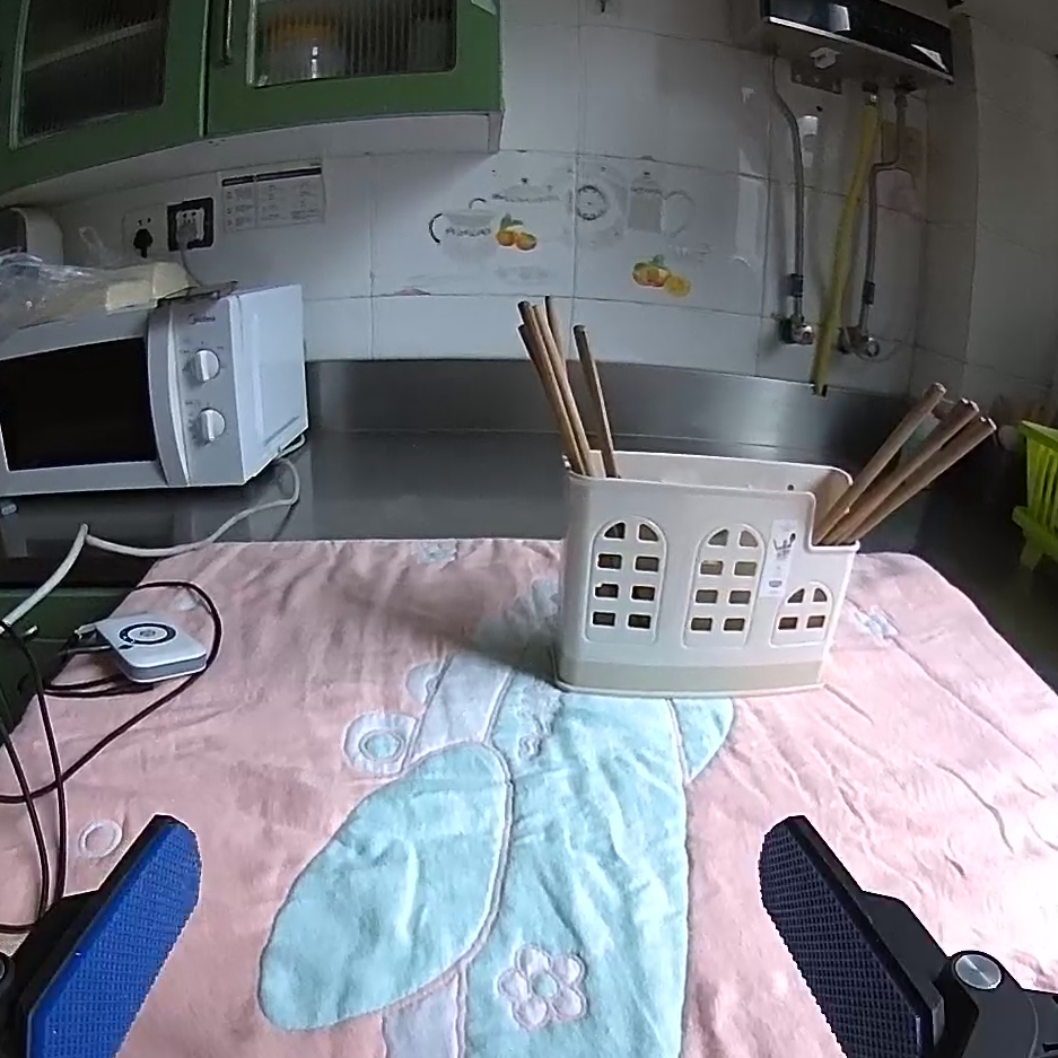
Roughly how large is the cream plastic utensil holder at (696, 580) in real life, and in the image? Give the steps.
Physical span ≈ 15.6 cm
Opposite edges: (701, 694), (715, 457)
Span in the image = √((715 - 701)² + (694 - 457)²) = 237 px
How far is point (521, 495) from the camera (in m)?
0.833
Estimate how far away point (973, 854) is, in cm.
30.2
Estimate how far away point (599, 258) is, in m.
1.013
